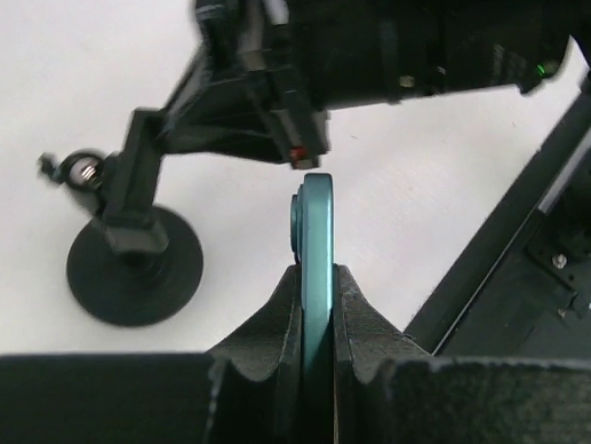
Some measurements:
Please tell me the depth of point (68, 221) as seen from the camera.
407 mm
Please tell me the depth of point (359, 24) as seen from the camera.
168 mm
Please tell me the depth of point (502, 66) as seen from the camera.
168 mm
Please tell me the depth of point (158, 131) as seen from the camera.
244 mm
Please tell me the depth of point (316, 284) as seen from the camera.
107 mm
